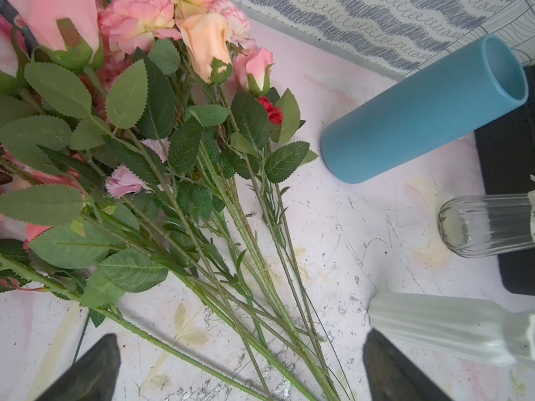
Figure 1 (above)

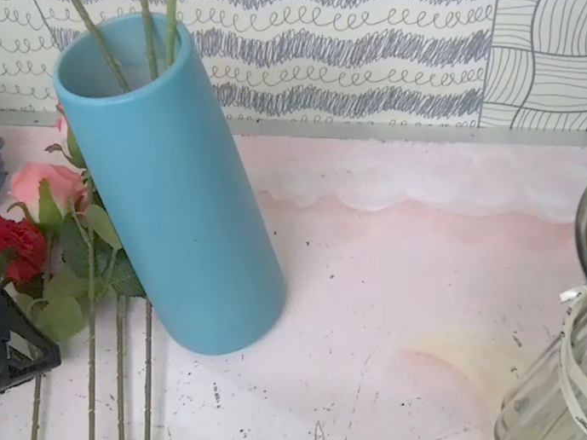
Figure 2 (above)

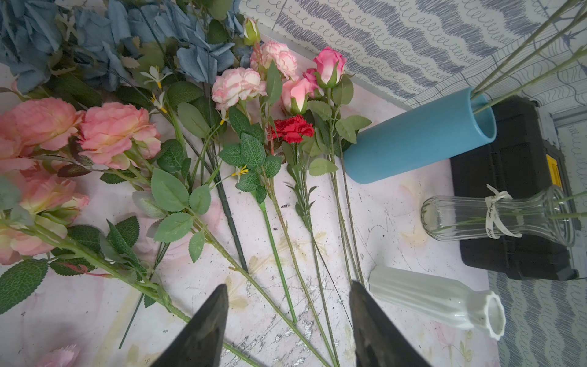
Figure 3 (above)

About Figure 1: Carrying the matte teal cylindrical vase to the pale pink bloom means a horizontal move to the left in the frame.
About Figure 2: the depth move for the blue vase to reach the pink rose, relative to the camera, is farther
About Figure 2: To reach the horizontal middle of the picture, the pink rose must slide right.
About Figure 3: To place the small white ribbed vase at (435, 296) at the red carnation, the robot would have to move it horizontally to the left in the image.
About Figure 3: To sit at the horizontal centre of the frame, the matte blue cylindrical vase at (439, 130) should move left.
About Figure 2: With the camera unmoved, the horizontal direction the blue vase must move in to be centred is right.
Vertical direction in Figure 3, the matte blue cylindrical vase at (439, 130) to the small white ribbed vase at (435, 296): down.
